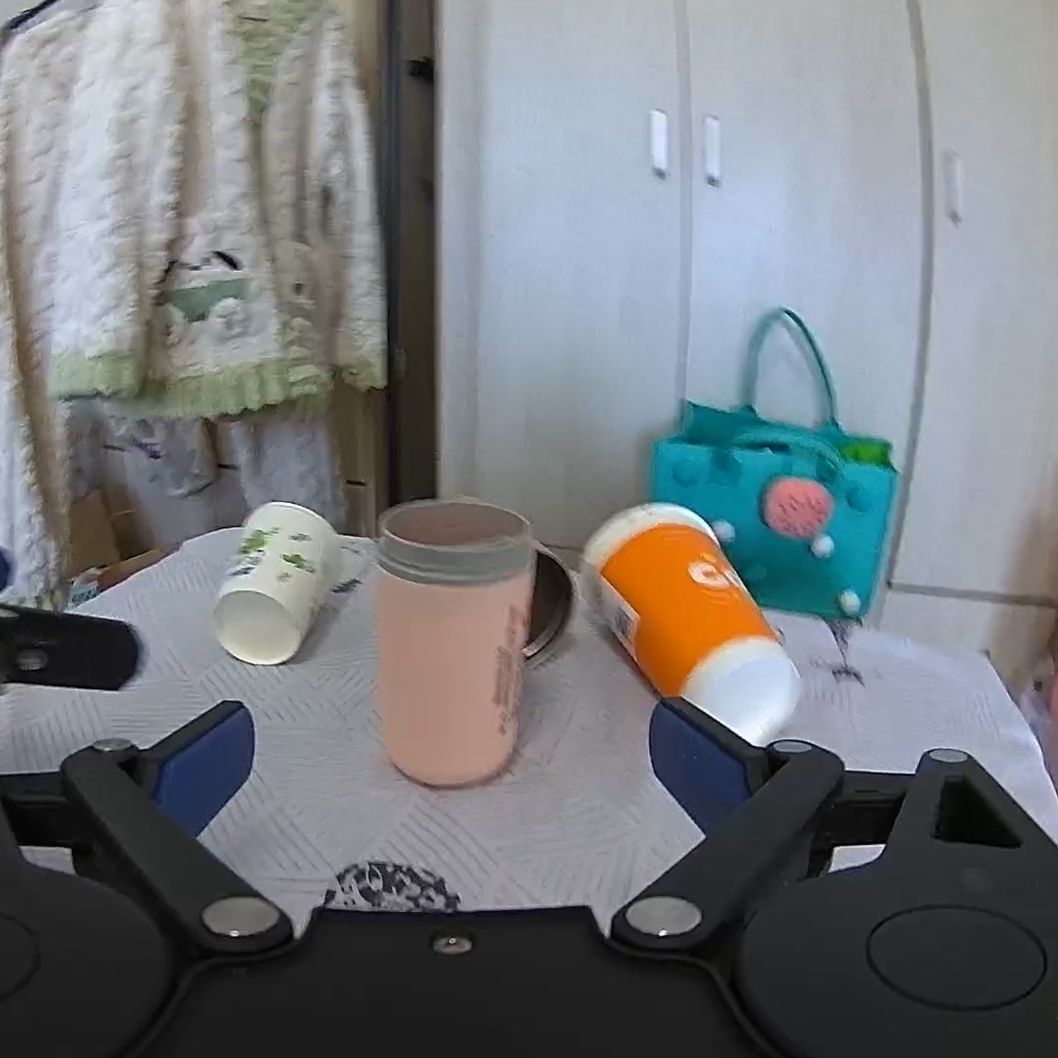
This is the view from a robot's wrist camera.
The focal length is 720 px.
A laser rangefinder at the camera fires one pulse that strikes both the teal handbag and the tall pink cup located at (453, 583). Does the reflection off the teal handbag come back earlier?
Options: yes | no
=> no
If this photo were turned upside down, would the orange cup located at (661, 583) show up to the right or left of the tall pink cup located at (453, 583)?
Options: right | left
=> left
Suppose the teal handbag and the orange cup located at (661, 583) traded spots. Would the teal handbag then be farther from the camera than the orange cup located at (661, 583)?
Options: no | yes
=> no
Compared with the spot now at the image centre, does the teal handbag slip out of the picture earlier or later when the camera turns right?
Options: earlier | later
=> later
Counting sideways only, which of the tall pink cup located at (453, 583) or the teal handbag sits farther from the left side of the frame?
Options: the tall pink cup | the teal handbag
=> the teal handbag
